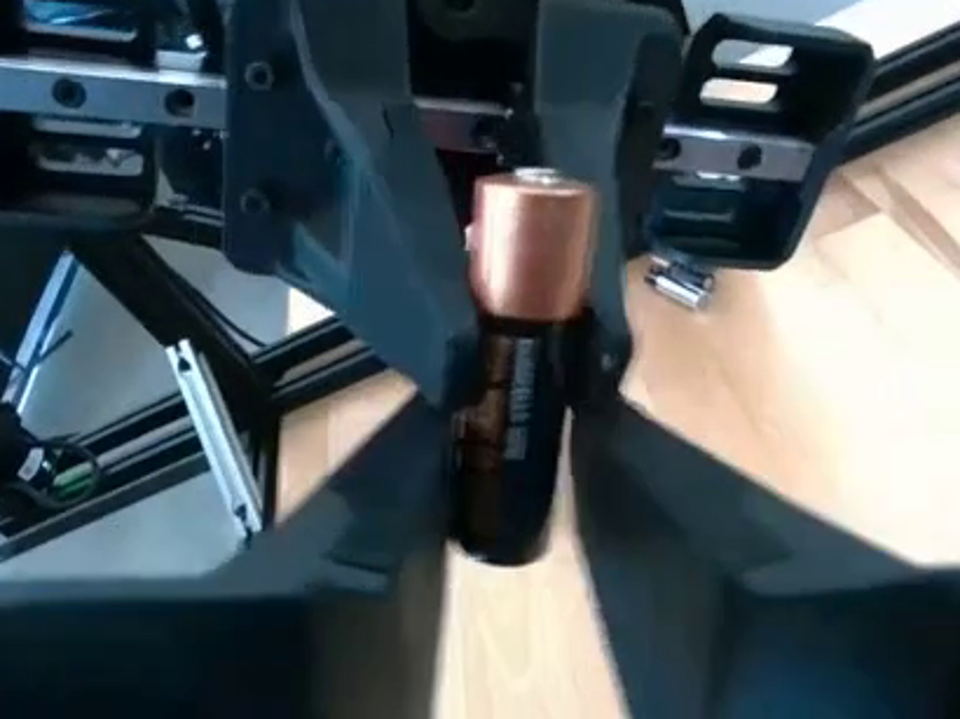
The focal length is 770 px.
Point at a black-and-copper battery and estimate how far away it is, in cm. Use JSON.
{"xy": [530, 204], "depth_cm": 8.8}
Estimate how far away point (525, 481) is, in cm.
9.7
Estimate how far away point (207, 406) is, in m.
0.578
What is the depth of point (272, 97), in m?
0.134
